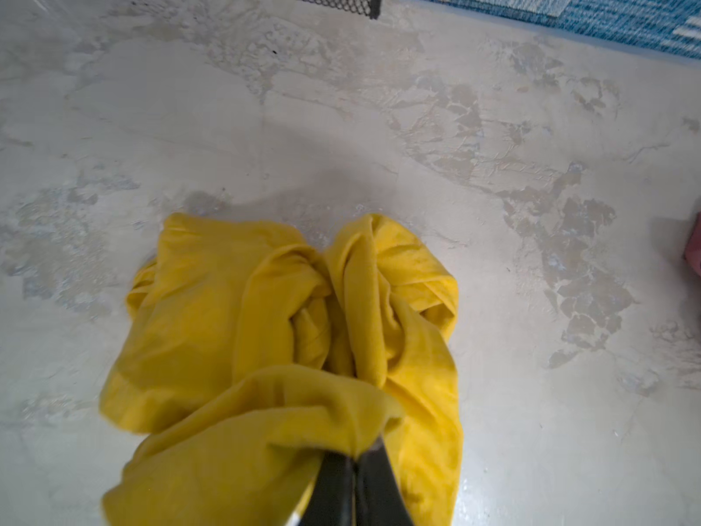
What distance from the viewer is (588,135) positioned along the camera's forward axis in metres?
0.315

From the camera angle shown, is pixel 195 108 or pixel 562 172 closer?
pixel 195 108

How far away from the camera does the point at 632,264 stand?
1.001 feet

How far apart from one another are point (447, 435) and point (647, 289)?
31.5 centimetres

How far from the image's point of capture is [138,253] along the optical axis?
0.265 metres

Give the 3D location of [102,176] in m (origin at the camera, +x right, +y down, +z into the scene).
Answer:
(-0.223, -0.073, 0.268)

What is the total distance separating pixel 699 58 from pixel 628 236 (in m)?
0.258

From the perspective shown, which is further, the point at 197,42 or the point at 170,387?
the point at 197,42

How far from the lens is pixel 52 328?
0.253 meters

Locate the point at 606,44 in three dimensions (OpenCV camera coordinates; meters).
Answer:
(0.300, -0.239, 0.332)

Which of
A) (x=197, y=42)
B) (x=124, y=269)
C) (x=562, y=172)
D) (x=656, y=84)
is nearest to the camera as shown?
(x=124, y=269)

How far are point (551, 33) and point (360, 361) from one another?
1.367ft

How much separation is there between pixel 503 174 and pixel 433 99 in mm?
104

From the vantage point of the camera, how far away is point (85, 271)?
0.852 ft

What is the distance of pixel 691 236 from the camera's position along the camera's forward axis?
31.3cm

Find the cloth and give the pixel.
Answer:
[269, 319]

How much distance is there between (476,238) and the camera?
293mm

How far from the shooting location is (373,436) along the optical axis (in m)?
0.078
